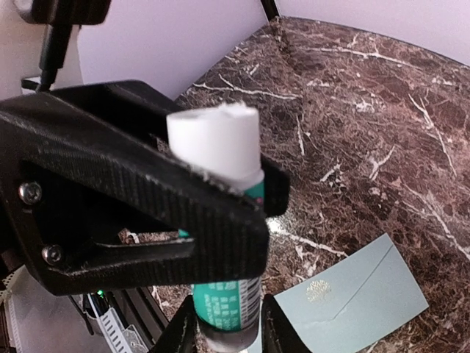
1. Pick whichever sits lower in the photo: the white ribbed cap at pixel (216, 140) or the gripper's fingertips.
In the photo, the gripper's fingertips appear lower than the white ribbed cap at pixel (216, 140).
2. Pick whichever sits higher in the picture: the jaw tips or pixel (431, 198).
In the picture, pixel (431, 198) appears higher than the jaw tips.
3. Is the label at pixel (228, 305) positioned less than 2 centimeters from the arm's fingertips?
No.
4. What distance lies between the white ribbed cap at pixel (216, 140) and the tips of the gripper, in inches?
2.9 inches in a straight line.
